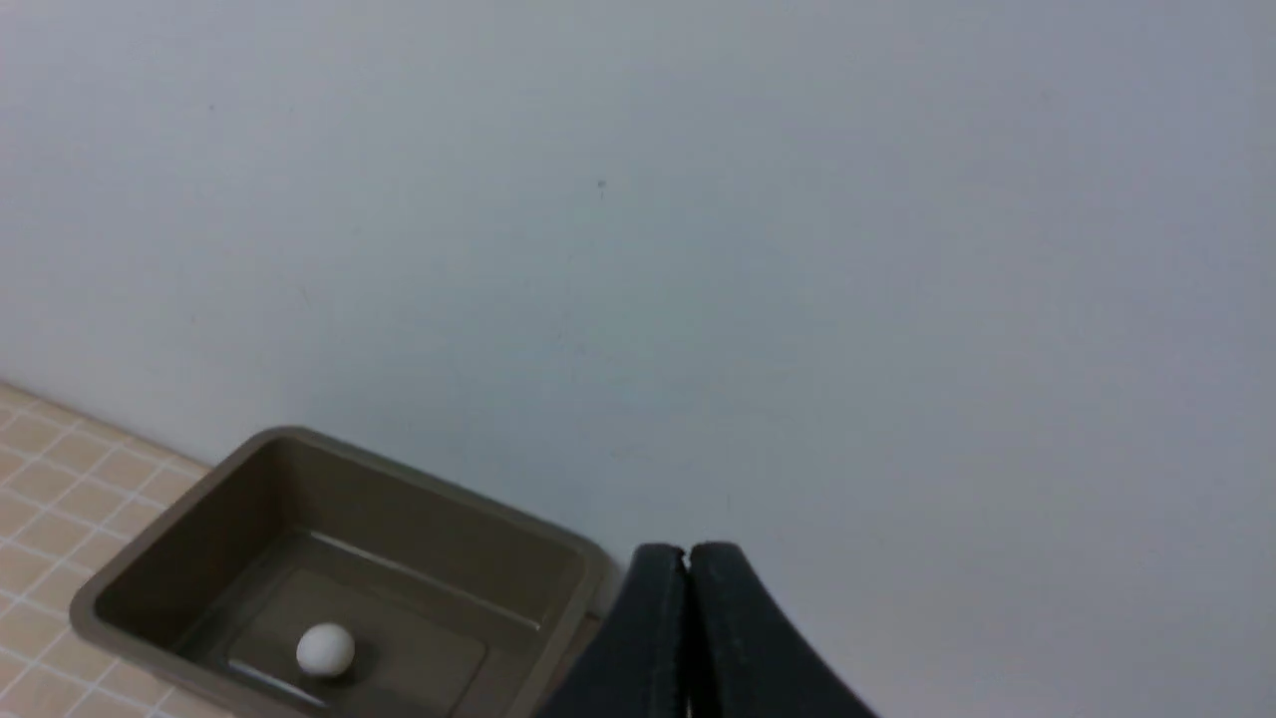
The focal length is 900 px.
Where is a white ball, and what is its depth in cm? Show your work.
Position in the image: (325, 646)
Endpoints: (325, 623), (325, 677)
Span in the image = 677 − 623 = 54 px
Physical span ≈ 3.7 cm
Depth = focal length × physical span / span in the image = 900 × 3.7 / 54 = 61.7 cm
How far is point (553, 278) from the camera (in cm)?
53.7
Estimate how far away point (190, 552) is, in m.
0.666
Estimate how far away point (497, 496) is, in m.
0.707
